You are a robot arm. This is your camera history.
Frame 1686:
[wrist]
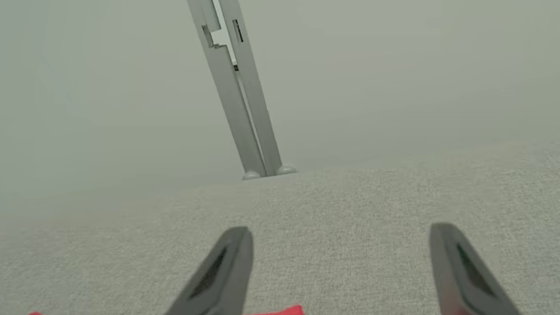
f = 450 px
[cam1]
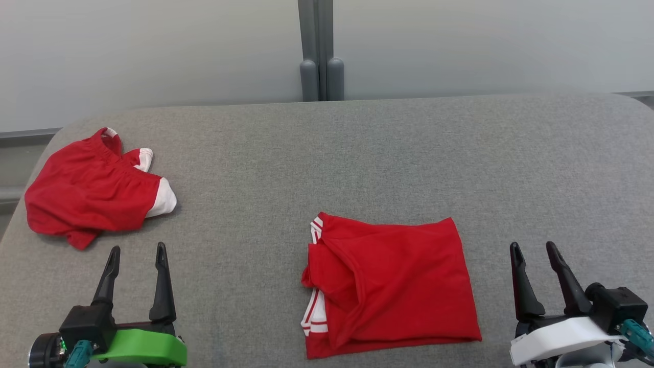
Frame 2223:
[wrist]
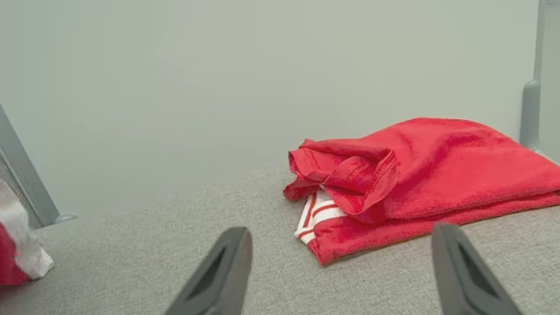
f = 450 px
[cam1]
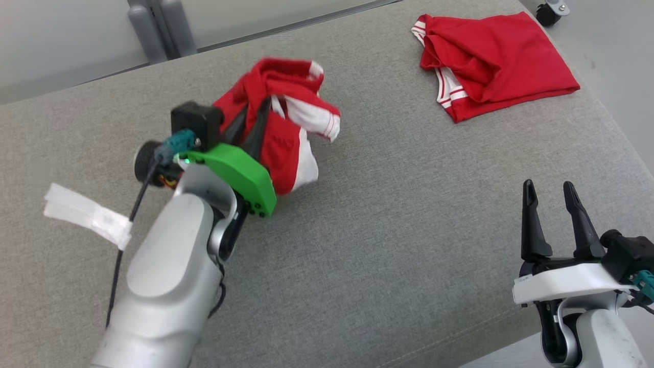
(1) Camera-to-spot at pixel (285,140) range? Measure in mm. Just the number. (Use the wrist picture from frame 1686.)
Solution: 812
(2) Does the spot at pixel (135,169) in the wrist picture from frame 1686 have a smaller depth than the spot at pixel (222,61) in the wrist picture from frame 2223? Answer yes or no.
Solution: no
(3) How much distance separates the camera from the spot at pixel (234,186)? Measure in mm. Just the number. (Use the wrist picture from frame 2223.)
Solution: 448
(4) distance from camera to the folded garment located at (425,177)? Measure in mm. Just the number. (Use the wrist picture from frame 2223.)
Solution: 334
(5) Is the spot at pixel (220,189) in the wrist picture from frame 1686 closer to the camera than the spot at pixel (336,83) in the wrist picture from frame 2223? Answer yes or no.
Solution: yes
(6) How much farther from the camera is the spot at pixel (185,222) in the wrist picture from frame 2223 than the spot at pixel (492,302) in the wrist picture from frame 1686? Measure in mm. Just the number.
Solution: 318
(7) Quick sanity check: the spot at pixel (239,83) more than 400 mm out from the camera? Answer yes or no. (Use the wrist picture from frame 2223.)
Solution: yes
